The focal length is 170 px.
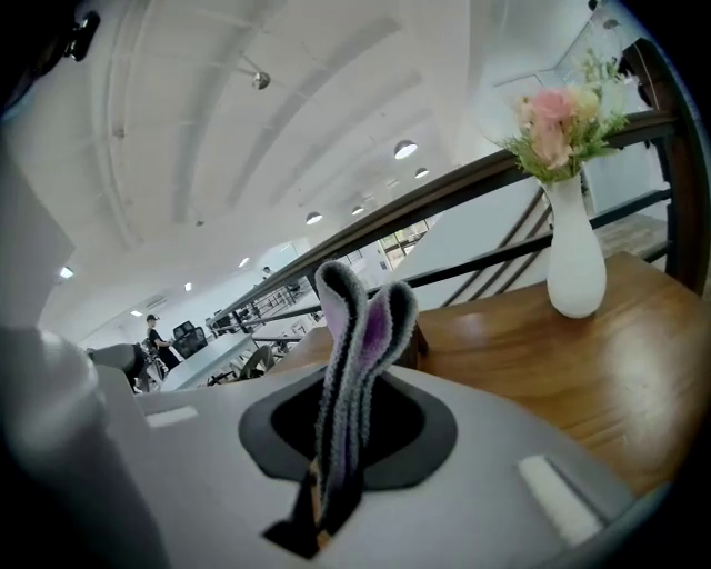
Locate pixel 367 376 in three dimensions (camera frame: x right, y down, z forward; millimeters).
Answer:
(7, 48, 80)

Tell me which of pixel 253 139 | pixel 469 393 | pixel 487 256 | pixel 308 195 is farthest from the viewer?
pixel 308 195

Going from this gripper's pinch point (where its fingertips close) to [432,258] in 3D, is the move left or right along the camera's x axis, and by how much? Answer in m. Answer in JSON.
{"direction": "right", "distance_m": 0.915}

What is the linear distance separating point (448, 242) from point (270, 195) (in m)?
5.706

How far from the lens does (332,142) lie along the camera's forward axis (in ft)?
12.833

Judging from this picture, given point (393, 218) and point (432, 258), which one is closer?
point (393, 218)

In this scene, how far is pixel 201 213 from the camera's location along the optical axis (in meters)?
3.851

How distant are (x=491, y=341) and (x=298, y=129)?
4880 millimetres

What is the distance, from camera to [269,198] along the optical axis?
519.2 centimetres

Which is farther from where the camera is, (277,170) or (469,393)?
(277,170)

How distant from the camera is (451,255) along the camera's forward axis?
5.496 ft

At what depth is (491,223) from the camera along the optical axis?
1.437 metres

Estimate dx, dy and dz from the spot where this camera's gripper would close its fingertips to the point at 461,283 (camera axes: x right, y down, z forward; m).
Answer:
(1.223, -0.045, 1.591)

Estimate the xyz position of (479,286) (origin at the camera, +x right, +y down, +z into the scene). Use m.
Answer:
(1.401, 0.033, 1.615)

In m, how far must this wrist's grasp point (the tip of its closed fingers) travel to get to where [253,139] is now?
4.664

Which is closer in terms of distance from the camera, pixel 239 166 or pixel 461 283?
pixel 461 283

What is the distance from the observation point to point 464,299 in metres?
1.798

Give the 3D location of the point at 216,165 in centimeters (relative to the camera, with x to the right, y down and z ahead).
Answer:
(-308.4, -267.4, 272.5)

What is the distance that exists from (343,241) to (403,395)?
544 mm

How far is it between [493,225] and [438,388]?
6.843 ft

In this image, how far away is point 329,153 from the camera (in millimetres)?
4327

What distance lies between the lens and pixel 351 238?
55.3cm

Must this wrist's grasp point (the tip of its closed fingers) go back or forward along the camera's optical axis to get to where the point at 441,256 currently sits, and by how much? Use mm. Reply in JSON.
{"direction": "forward", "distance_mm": 1635}

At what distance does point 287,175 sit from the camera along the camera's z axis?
4.510m

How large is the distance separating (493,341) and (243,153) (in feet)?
16.305

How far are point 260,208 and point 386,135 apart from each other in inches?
190.25

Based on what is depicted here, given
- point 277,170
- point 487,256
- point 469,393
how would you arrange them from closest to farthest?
1. point 469,393
2. point 487,256
3. point 277,170
